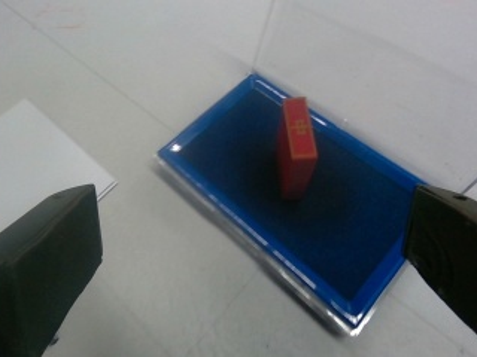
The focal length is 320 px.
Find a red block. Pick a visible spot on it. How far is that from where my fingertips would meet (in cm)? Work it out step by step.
Where the fingertips would meet: pixel (246, 203), depth ~ 11.2 cm
Red block: pixel (297, 155), depth ~ 13.3 cm
Forward = object depth - fingertip depth = 13.3 - 11.2 = 2.1 cm
Right of the fingertips ~ 2.2 cm
Down from the fingertips ~ -1.8 cm
Total distance = sqrt(forward**2 + right**2 + down**2) = sqrt(2.1**2 + 2.2**2 + (-1.8)**2) = 3.5 cm
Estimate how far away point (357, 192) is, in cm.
16.7
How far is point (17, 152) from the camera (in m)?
0.213
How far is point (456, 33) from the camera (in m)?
0.236
